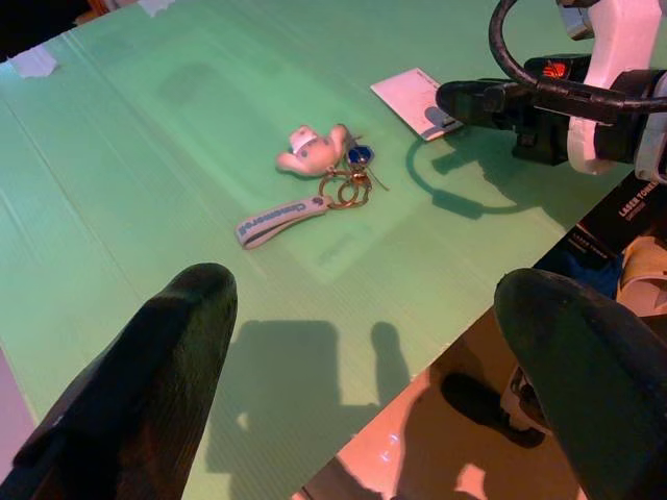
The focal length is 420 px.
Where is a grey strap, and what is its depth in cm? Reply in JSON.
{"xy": [280, 221], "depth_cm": 28.1}
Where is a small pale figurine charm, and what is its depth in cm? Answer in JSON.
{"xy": [311, 147], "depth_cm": 29.7}
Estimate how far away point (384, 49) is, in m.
0.393
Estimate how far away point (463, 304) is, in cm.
26.5
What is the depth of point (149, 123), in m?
0.350
